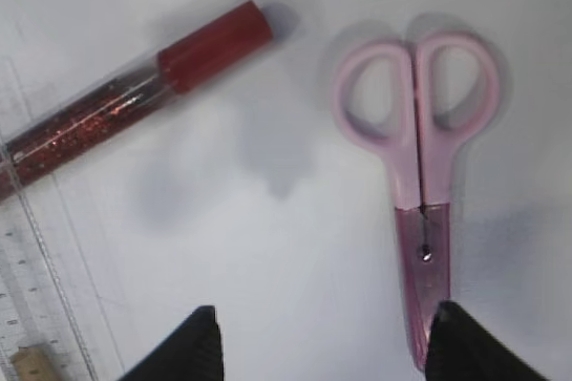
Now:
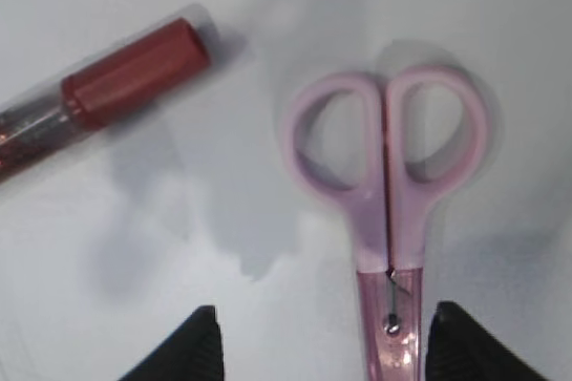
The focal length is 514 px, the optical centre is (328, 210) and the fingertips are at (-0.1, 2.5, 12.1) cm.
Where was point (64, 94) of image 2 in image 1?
[160, 64]
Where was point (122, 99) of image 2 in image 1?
[206, 66]
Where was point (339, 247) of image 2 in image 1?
[379, 188]
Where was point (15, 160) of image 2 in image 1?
[120, 119]
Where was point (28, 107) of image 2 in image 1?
[131, 75]
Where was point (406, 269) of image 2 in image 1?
[436, 204]
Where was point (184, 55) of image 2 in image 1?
[251, 30]
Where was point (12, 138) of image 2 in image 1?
[119, 100]
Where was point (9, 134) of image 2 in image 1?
[117, 97]
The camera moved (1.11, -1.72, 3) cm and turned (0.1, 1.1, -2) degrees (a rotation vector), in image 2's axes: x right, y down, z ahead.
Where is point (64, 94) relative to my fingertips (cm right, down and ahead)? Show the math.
Same point in image 1: (160, 64)
Lens distortion: small
Corrected for the turn = (160, 64) rotated by (-0.1, -1.1, 2) degrees = (154, 58)
Disparity in x = 154 − 64 = 90 px
Pixels from centre = 154 − 328 = -174 px
Depth = (focal length × move right − pixels from centre × move ahead) ÷ disparity = (514 × 1.11 − (-174) × 3) ÷ 90 = (570.54 − (-522)) ÷ 90 = 1092.54 ÷ 90 = 12.1 cm
Right of the camera = (x − centre x) × depth ÷ focal length = (64 − 328) × 12.1 ÷ 514 = -6.2 cm
Down from the camera = (y − centre y) × depth ÷ focal length = (94 − 210) × 12.1 ÷ 514 = -2.7 cm
From the fingertips = (right, down, depth) − fingertips = (-6.2, -2.7, 12.1) − (-0.1, 2.5, 12.1) = (-6.1, -5.2, 0.0) cm
Between the fingers? no
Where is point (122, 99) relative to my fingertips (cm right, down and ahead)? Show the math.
Same point in image 1: (206, 66)
Lens distortion: small
Corrected for the turn = (206, 66) rotated by (-0.1, -1.1, 2) degrees = (201, 62)
Disparity in x = 201 − 122 = 79 px
Pixels from centre = 201 − 328 = -127 px
Depth = (focal length × move right − pixels from centre × move ahead) ÷ disparity = (514 × 1.11 − (-127) × 3) ÷ 79 = (570.54 − (-381)) ÷ 79 = 951.54 ÷ 79 = 12.0 cm
Right of the camera = (x − centre x) × depth ÷ focal length = (122 − 328) × 12.0 ÷ 514 = -4.8 cm
Down from the camera = (y − centre y) × depth ÷ focal length = (99 − 210) × 12.0 ÷ 514 = -2.6 cm
From the fingertips = (right, down, depth) − fingertips = (-4.8, -2.6, 12.0) − (-0.1, 2.5, 12.1) = (-4.7, -5.1, -0.1) cm
Between the fingers? no
